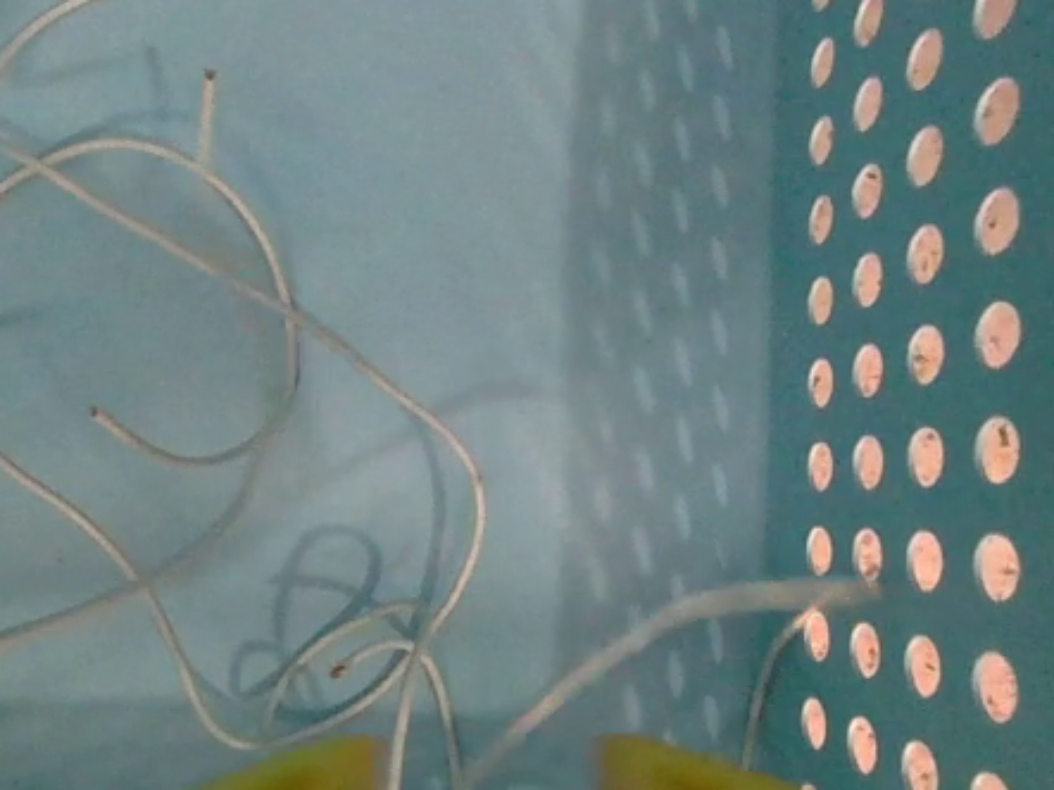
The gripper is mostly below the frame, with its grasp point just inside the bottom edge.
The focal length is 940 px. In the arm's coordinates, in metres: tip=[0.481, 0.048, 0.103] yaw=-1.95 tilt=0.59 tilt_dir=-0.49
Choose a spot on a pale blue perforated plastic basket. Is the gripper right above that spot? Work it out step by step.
Pale blue perforated plastic basket: pixel (921, 215)
Spot straight below the gripper: (453, 677)
Offset right in the picture ≈ 0.068 m
Offset up in the picture ≈ 0.072 m
Picture right, in the arm's axes = (cos(yaw), sin(yaw)) = (cos(-1.95), sin(-1.95)) = (-0.370, -0.929)
Picture up, in the arm's axes = (-sin(yaw), cos(yaw)) = (0.929, -0.370)
Move = offset right × picture right + offset up × picture up = 0.068 × (-0.370, -0.929) + 0.072 × (0.929, -0.370) = (0.042, -0.090) m
New position = tip + move = (0.481, 0.048) + (0.042, -0.090) = (0.523, -0.042) m
Distance to move = √(0.042² + (-0.090)²) = 0.099 m
Lined up (within 0.02 m)? 0.099 ≥ 0.02, so no
